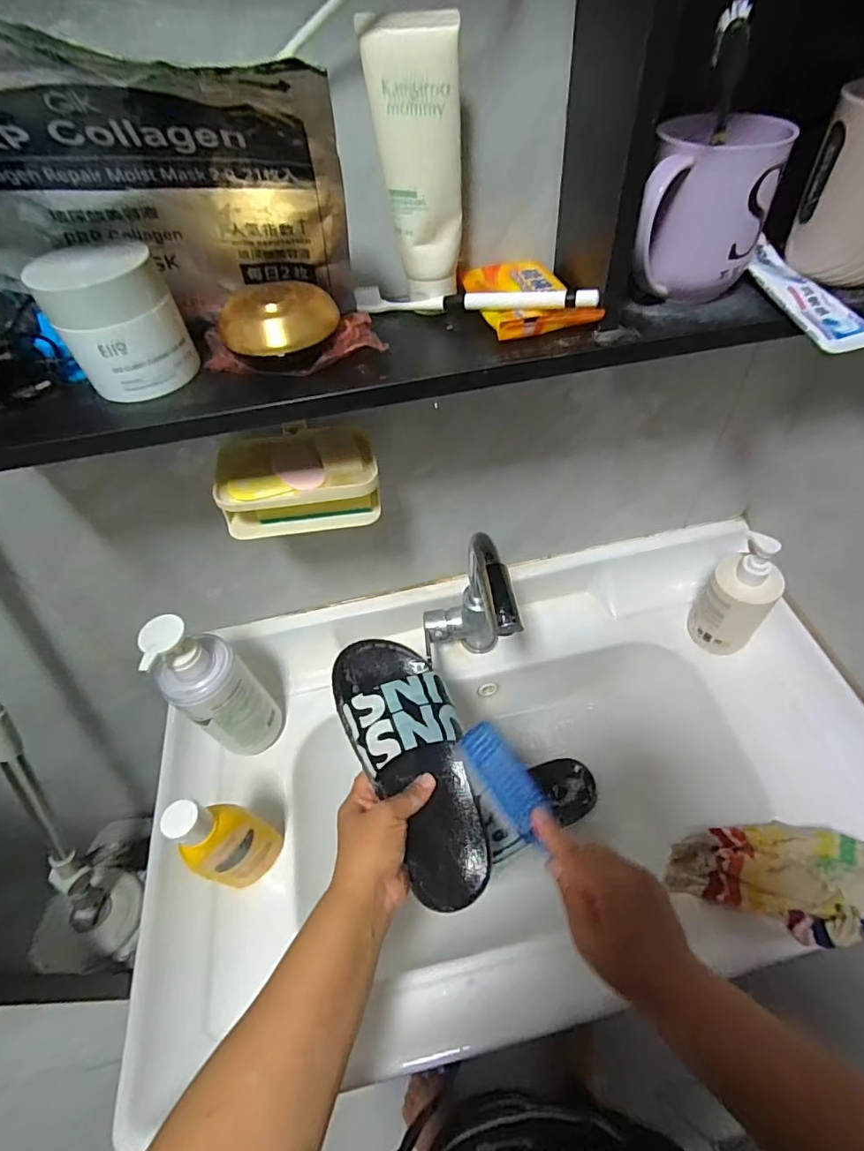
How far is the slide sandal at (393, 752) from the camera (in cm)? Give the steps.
Endpoints: (362, 640), (472, 904)
Physical span ≈ 25.6 cm
Span in pixels = sqrt((472 - 362)^2 + (904 - 640)^2) = 286 px
Focal length ≈ 520 px
Depth = focal length * physical span / span in pixels = 520 * 25.6 / 286 = 46.5 cm
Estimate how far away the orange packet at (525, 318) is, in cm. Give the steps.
Endpoints: (461, 276), (603, 317)
Physical span ≈ 10.8 cm
Span in pixels = sqrt((603 - 461)^2 + (317 - 276)^2) = 148 px
Depth = focal length * physical span / span in pixels = 520 * 10.8 / 148 = 37.9 cm
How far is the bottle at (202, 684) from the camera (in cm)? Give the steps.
Endpoints: (146, 623), (271, 746)
Physical span ≈ 19.2 cm
Span in pixels = sqrt((271 - 146)^2 + (746 - 623)^2) = 175 px
Depth = focal length * physical span / span in pixels = 520 * 19.2 / 175 = 57.1 cm
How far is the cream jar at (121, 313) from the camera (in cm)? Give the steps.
Endpoints: (74, 247), (155, 399)
Physical span ≈ 11.1 cm
Span in pixels = sqrt((155 - 74)^2 + (399 - 247)^2) = 172 px
Depth = focal length * physical span / span in pixels = 520 * 11.1 / 172 = 33.6 cm
